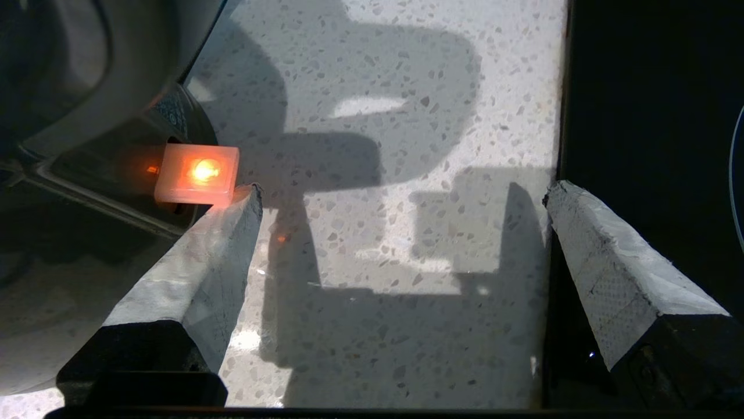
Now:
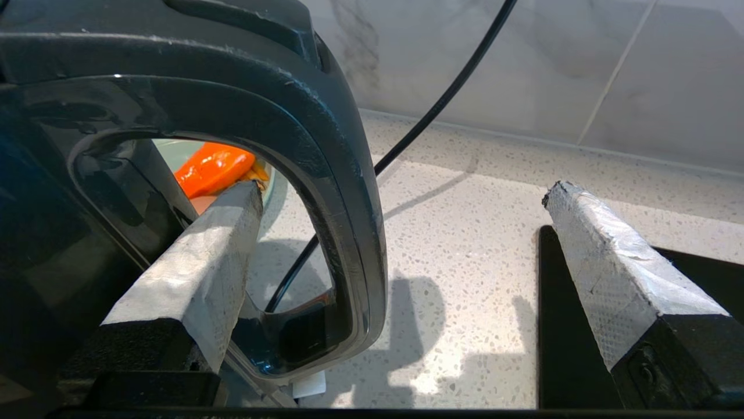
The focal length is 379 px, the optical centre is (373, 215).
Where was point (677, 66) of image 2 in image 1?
out of view
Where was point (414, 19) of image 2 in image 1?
out of view
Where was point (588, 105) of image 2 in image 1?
out of view
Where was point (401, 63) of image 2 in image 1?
out of view
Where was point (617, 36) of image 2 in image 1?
out of view
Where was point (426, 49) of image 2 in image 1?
out of view
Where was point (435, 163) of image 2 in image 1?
out of view
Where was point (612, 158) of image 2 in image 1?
out of view
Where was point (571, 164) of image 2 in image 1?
out of view
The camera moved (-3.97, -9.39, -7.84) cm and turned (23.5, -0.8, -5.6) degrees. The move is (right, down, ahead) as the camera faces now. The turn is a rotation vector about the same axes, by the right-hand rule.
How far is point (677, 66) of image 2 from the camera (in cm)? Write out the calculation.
Match in image 1: out of view, so can't triangulate
Estimated depth ≈ 27.0 cm
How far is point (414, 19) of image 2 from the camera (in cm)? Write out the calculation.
Match in image 1: out of view, so can't triangulate
Estimated depth ≈ 28.1 cm
